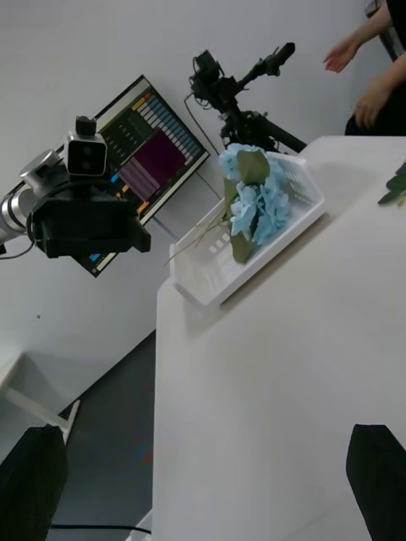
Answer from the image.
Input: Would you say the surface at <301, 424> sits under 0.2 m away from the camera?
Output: No.
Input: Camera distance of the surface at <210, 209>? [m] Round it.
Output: 2.4 m.
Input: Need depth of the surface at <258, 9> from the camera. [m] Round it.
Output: 2.0 m.
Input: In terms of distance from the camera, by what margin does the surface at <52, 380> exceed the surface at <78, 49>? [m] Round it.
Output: 1.0 m.
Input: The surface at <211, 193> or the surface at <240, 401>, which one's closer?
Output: The surface at <240, 401>.
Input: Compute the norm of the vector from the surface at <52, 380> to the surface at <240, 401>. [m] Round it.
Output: 2.9 m.
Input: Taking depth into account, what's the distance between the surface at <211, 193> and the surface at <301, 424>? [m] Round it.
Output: 2.1 m.
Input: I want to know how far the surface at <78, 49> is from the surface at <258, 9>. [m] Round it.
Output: 1.1 m.
